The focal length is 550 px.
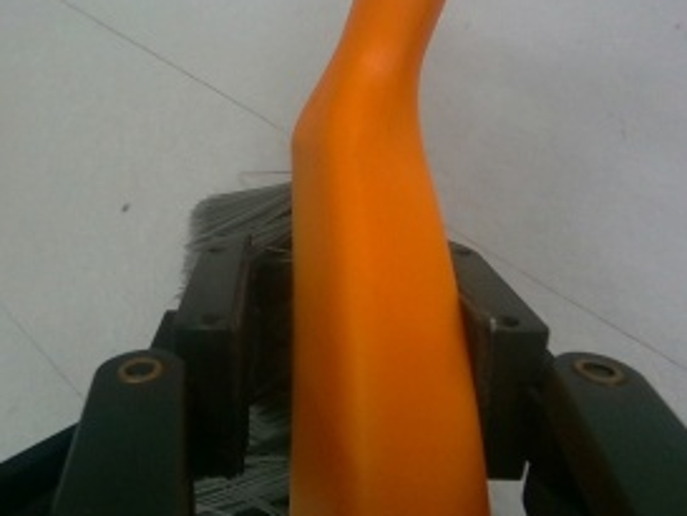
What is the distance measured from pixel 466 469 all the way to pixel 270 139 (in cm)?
11.4

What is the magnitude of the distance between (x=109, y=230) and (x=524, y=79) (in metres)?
0.126

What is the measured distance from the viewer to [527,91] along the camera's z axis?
0.516 feet

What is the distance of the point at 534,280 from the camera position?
0.135 metres

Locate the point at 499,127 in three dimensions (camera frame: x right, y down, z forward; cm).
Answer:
(4.2, -3.6, 15.3)

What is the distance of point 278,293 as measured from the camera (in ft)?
0.324

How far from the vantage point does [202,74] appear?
0.174 metres

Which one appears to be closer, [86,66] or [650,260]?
[650,260]

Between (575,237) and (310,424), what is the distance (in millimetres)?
90

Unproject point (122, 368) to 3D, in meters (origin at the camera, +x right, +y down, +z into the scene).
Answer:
(-0.029, 0.015, 0.069)

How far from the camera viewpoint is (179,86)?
0.568ft

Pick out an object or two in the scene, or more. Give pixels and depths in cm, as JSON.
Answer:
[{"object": "bright orange-handled brush", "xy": [383, 328], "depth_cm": 8.0}]

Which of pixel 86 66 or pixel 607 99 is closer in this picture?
pixel 607 99

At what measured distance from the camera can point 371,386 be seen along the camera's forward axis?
0.248 ft

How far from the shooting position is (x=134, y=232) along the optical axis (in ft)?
0.500

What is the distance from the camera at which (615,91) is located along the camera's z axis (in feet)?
0.505

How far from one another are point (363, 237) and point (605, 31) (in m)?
0.120
